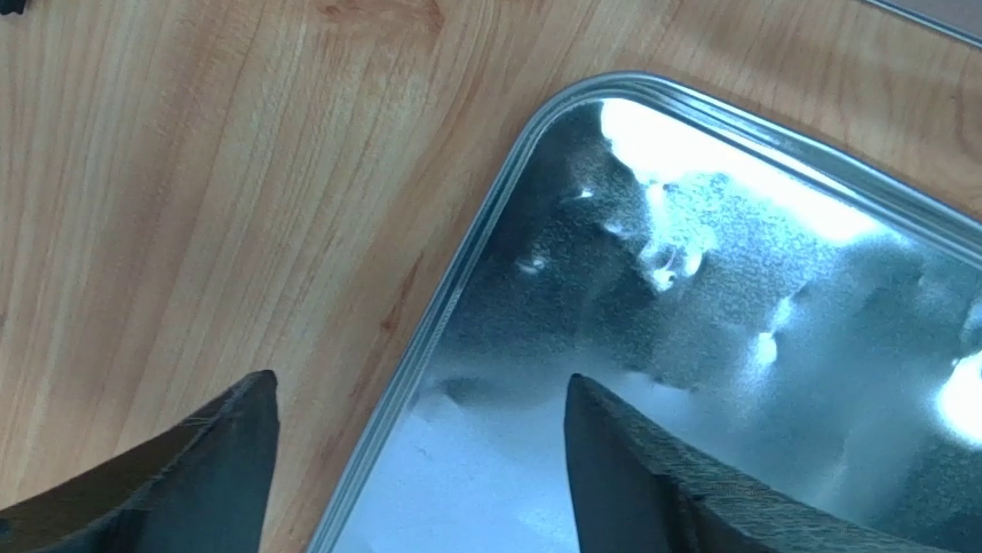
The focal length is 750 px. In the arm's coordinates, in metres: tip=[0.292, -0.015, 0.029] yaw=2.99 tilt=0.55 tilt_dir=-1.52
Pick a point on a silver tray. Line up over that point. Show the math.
Silver tray: at (891, 362)
Spot straight below the gripper: (435, 357)
Offset right in the image ≈ 0.099 m
Offset up in the image ≈ 0.003 m
Image right, in the arm's axes = (cos(yaw), sin(yaw)) = (cos(2.99), sin(2.99)) = (-0.989, 0.151)
Image up, in the arm's axes = (-sin(yaw), cos(yaw)) = (-0.151, -0.989)
Move = offset right × image right + offset up × image up = 0.099 × (-0.989, 0.151) + 0.003 × (-0.151, -0.989) = (-0.098, 0.012) m
Goal = tip + move = (0.292, -0.015) + (-0.098, 0.012) = (0.194, -0.003) m
Distance to move = √((-0.098)² + 0.012²) = 0.099 m
Lined up already (within 0.02 m)? 0.099 ≥ 0.02, so no
